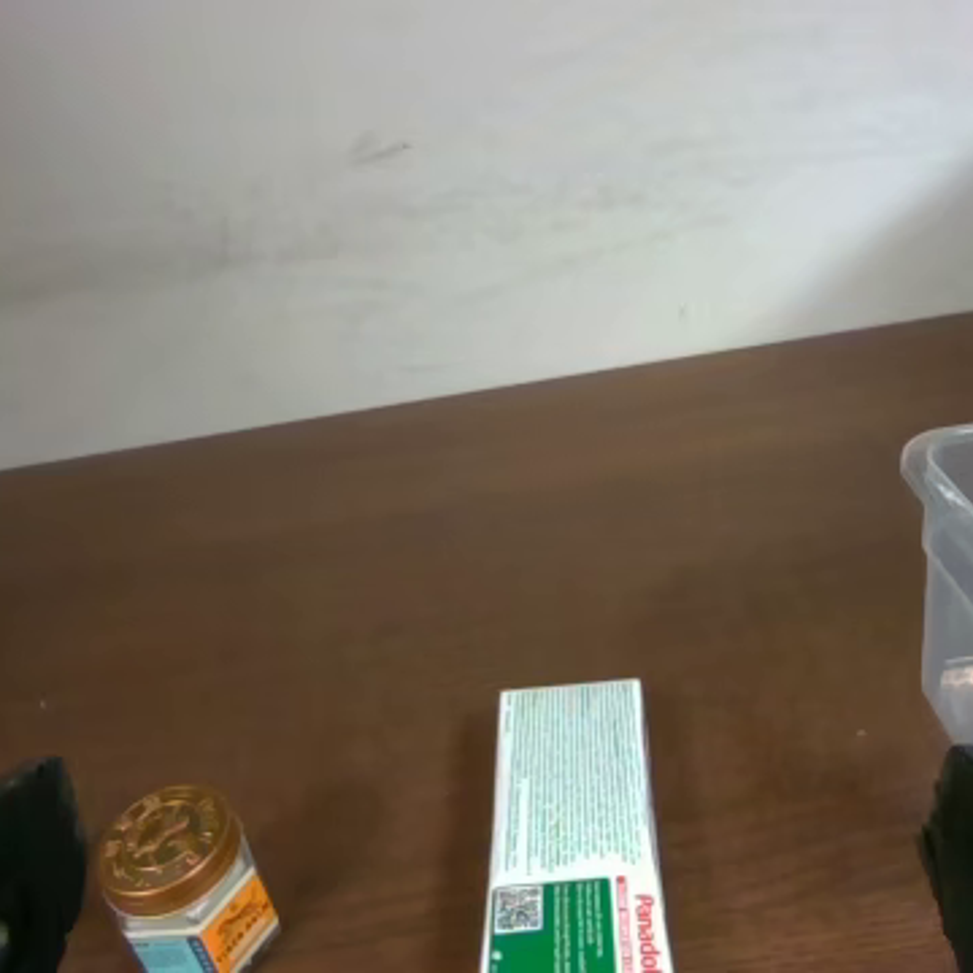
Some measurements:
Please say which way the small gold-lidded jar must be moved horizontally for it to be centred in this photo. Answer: Right.
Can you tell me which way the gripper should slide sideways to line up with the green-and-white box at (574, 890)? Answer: Right.
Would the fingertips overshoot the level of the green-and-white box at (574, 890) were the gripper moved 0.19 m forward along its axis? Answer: Yes.
